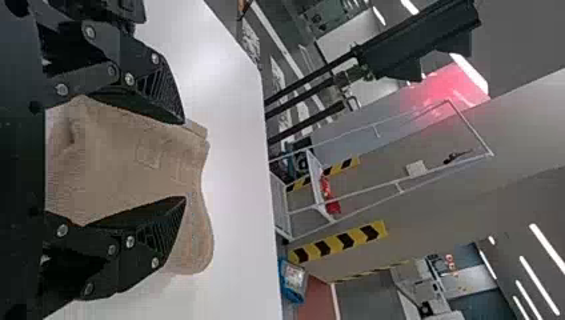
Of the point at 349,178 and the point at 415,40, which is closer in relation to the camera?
the point at 415,40

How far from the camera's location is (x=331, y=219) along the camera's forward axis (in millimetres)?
2121

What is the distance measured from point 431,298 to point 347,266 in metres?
6.206

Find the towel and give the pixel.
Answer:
(127,160)

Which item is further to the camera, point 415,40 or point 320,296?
point 320,296

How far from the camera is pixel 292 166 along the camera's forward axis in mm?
2834

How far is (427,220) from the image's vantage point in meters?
1.972

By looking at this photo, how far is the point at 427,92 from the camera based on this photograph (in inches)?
97.10

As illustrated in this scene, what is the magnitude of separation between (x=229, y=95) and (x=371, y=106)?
7.446ft

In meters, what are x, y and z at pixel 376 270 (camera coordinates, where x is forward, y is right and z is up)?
(2.596, 0.807, -1.002)

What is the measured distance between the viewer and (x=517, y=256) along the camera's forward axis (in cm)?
660.3

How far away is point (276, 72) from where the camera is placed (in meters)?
4.552

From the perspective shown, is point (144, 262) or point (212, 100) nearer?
point (144, 262)

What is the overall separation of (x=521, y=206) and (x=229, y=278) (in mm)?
2320

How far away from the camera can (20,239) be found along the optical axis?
0.097 meters

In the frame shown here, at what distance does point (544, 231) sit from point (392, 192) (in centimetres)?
434.7

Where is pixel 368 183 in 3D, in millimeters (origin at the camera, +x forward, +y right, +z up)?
(2272, 641, -193)

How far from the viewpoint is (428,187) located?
2.000 m
